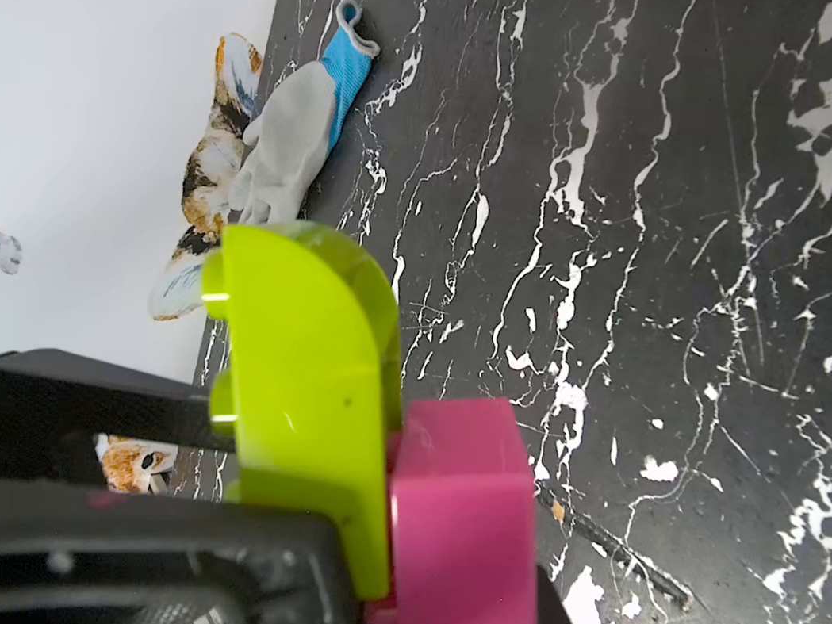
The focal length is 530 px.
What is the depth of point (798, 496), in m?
0.18
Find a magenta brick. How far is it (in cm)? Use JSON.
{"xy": [460, 547], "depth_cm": 7.5}
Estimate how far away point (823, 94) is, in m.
0.19
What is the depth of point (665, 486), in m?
0.21
